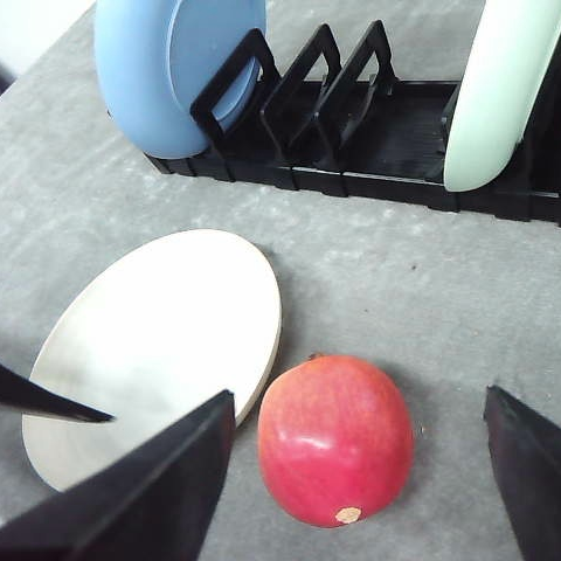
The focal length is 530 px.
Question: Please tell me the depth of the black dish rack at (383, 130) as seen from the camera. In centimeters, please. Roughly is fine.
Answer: Roughly 43cm.

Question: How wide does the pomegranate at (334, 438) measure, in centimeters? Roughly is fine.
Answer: Roughly 7cm.

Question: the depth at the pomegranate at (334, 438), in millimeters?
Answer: Roughly 229mm.

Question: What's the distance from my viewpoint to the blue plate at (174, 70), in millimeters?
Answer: Roughly 384mm.

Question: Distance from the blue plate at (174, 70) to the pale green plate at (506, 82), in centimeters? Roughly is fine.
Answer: Roughly 26cm.

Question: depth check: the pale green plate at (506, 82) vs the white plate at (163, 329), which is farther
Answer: The white plate.

